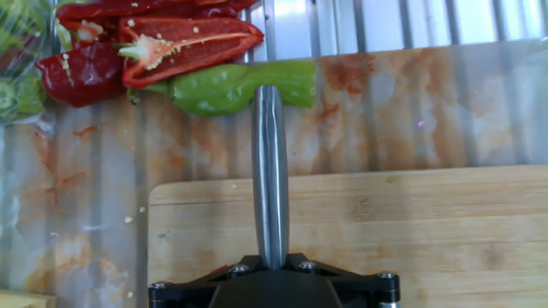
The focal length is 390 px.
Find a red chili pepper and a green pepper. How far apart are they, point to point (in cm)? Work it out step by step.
Red chili pepper: pixel (82, 71), depth ≈ 31.4 cm
Green pepper: pixel (211, 92), depth ≈ 31.9 cm
Offset in the image plane ≈ 10.5 cm
Depth offset = 31.9 − 31.4 = 0.5 cm
Straight-line distance = √(offset in the image plane² + depth offset²) = √(10.5² + 0.5²) = 10.5 cm
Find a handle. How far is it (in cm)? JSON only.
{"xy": [271, 195], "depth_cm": 15.7}
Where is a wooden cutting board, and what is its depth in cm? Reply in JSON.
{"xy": [443, 226], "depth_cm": 30.1}
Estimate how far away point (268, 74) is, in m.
0.317
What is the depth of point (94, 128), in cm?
34.9
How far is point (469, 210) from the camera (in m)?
0.302
